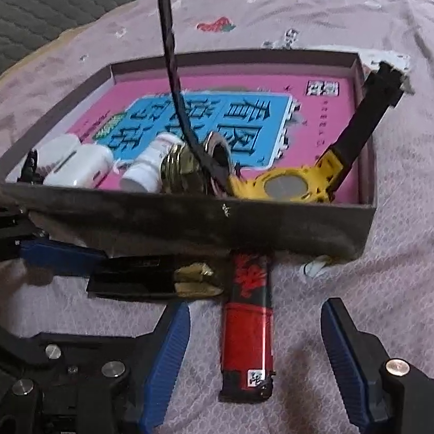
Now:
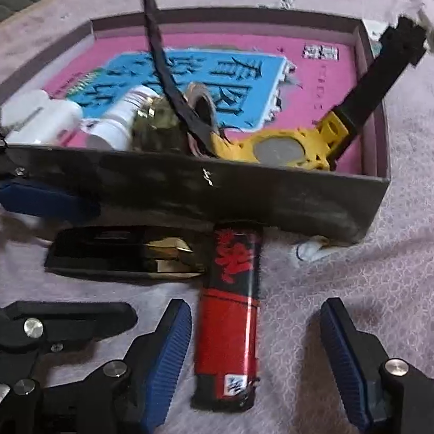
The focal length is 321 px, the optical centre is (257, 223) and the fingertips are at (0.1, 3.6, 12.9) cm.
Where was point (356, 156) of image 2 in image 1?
[353, 185]
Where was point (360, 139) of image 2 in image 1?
[357, 169]
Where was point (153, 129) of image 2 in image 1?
[179, 173]
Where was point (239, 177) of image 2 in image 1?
[251, 211]
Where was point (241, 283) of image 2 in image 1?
[257, 297]
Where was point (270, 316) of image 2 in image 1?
[283, 323]
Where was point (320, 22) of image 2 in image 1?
[321, 59]
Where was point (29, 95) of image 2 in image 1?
[61, 138]
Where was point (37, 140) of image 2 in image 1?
[74, 181]
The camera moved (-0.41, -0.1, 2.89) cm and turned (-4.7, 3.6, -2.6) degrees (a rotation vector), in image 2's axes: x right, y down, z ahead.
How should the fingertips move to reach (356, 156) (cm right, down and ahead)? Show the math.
Same point in image 1: (353, 185)
Lens distortion: small
Corrected for the turn = (353, 185) rotated by (4.7, -3.6, 2.6) degrees = (335, 163)
Shift in x = 335 - 356 = -21 px
Pixels from centre = 335 - 257 = 78 px
Depth = (focal length * move right - pixels from centre * move ahead) / shift = (321 * (-0.41) - 78 * 2.89) / (-21) = (-131.61 - 225.42) / (-21) = -357.03 / (-21) = 17.0 cm
Right of the camera ~ 5.5 cm
Down from the camera ~ -3.8 cm
From the fingertips = (right, down, depth) - fingertips = (5.5, -3.8, 17.0) - (0.1, 3.6, 12.9) = (5.4, -7.4, 4.1) cm
Between the fingers? no
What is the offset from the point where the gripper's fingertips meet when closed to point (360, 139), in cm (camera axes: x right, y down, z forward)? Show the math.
Same point in image 1: (357, 169)
Lens distortion: too large to triangulate
Depth ~ 17.0 cm
Right of the camera ~ 5.8 cm
Down from the camera ~ -4.8 cm
From the fingertips = (right, down, depth) - fingertips = (5.8, -4.8, 17.0) - (0.1, 3.6, 12.9) = (5.7, -8.4, 4.1) cm
Between the fingers? no
